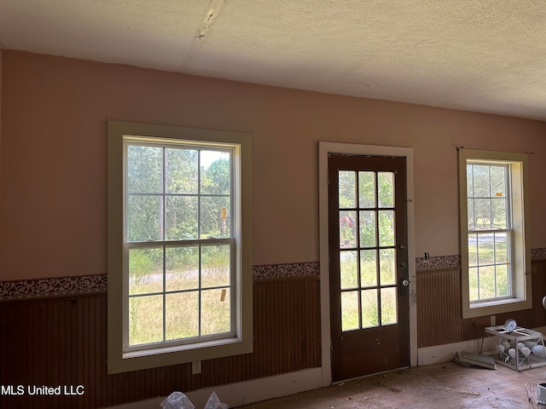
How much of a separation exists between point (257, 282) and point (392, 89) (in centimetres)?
208

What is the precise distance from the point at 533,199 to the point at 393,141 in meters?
2.13

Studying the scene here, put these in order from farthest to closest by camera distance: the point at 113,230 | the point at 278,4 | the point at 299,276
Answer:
1. the point at 299,276
2. the point at 113,230
3. the point at 278,4

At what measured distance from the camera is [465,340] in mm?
3807

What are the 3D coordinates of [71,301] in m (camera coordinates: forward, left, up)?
(2.40, 1.37, -0.66)

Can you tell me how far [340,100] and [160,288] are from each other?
2277mm

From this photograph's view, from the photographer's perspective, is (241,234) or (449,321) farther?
(449,321)

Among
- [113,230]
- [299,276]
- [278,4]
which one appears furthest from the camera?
[299,276]

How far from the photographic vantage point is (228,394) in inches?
109

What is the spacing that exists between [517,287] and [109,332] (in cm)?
437

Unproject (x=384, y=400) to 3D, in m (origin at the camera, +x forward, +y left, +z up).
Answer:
(2.89, -0.91, -1.60)

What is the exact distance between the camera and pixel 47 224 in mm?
2357

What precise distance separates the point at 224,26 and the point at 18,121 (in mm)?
1498

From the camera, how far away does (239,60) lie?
2494 millimetres

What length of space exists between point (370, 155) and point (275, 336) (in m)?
1.87

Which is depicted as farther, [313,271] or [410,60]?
[313,271]

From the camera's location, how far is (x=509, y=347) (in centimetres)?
370

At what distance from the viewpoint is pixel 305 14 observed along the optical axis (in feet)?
6.17

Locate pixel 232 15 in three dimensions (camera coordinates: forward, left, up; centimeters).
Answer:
(191, 22, 102)

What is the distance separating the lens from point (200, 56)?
2.44 m

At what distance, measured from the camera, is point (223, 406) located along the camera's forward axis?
262cm

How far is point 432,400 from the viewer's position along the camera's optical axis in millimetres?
2877
